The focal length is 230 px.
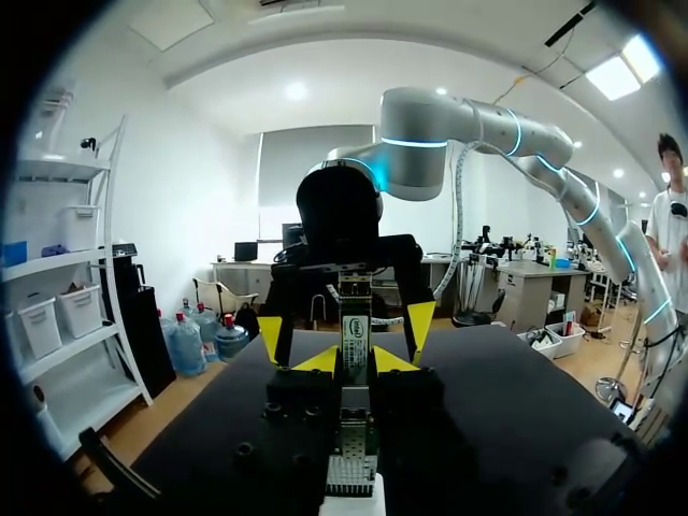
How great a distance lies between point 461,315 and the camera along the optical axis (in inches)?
62.96

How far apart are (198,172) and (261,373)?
98.65 inches

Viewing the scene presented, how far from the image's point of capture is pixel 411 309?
0.480 feet

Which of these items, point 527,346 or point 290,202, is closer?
point 527,346

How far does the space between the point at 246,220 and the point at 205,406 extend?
3.092m

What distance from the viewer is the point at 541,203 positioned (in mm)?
2279

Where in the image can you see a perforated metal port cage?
(350, 473)

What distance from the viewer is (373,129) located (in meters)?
2.691

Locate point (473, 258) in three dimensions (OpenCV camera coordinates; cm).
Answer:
(129.2, -4.8, 222.4)

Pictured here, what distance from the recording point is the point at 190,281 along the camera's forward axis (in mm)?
1909

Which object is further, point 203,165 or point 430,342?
point 203,165

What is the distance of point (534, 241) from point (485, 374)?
2815 mm

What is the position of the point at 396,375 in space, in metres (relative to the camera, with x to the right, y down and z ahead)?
(0.017, 0.046, 0.084)

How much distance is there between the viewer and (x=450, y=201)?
2.778m

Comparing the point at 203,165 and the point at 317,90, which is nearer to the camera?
the point at 317,90

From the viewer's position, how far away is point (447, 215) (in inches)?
110.25

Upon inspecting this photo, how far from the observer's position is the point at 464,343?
477 millimetres

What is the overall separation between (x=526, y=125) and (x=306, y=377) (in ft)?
1.558
